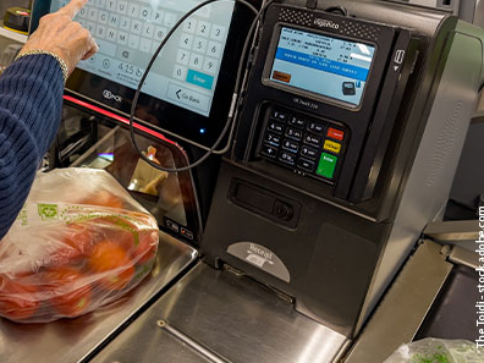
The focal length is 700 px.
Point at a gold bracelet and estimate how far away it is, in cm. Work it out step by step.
Location: (49, 54)
Edges: (25, 50), (67, 67)
Size in the image = √((67 - 25)² + (67 - 50)²) = 45 px
Actual size ≈ 5.2 cm
Distance from the camera = focal length · actual size / size in the image = 700 · 5.2 / 45 = 80.9 cm
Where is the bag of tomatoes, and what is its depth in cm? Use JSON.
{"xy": [70, 249], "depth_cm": 84.8}
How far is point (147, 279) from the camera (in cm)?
91.8
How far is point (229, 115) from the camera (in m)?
0.850
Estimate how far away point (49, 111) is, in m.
0.753
